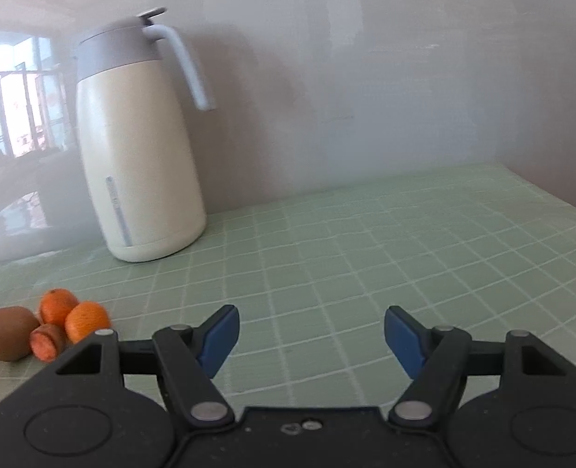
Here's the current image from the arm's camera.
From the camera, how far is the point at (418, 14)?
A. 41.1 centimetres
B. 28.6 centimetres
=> A
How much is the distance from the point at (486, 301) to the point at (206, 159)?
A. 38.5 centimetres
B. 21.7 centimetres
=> A
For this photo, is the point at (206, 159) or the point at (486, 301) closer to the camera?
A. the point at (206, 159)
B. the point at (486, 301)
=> B
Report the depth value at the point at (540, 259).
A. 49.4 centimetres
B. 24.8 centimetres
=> B
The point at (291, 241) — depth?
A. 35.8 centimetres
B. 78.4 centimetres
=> A
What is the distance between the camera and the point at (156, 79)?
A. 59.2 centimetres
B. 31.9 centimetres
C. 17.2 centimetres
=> B
